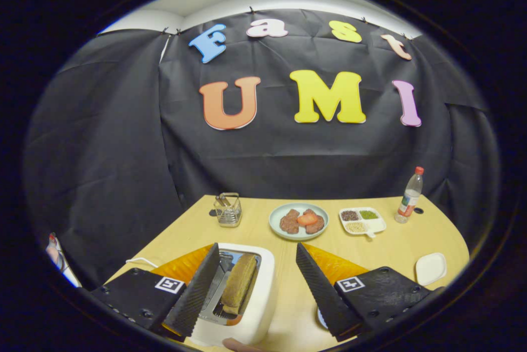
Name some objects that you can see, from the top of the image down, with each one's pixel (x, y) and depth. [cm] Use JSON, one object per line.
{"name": "yellow letter", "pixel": [344, 90], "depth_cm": 60.2}
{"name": "orange letter", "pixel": [215, 116], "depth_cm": 74.3}
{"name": "metal wire basket", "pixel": [227, 206], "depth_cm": 49.5}
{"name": "light blue plate", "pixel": [275, 216], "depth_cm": 54.7}
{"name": "brown meat patty", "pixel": [289, 223], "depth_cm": 50.2}
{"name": "white divided tray", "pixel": [372, 227], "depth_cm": 41.8}
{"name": "brown meat patty", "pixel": [315, 228], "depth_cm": 46.5}

